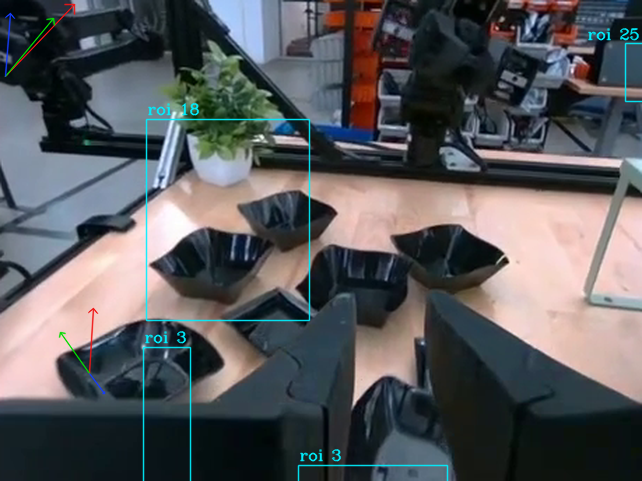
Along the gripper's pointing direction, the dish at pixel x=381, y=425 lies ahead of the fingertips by 4.5in.
